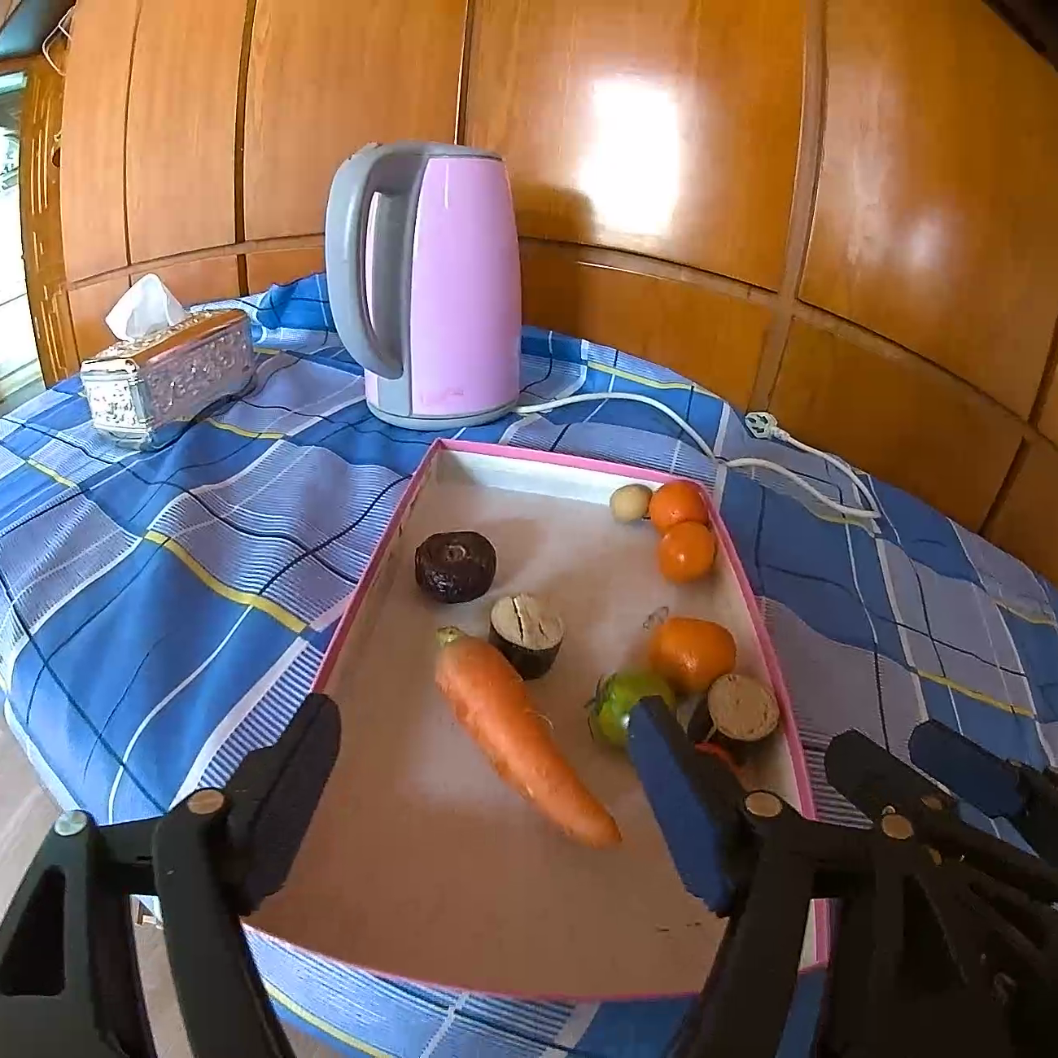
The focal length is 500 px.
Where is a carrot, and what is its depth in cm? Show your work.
Position in the image: (519, 732)
Opposite edges: (490, 762), (548, 724)
Size in the image = √((548 - 490)² + (762 - 724)²) = 69 px
Actual size ≈ 2.5 cm
Depth = focal length × actual size / size in the image = 500 × 2.5 / 69 = 18.1 cm
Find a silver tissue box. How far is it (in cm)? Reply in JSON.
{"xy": [169, 378], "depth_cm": 38.3}
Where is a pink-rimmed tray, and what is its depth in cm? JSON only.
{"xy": [369, 602], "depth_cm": 22.5}
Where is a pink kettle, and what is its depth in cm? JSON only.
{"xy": [442, 285], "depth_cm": 33.8}
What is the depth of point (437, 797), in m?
0.171
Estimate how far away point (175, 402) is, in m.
0.400
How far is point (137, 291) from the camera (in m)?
0.349
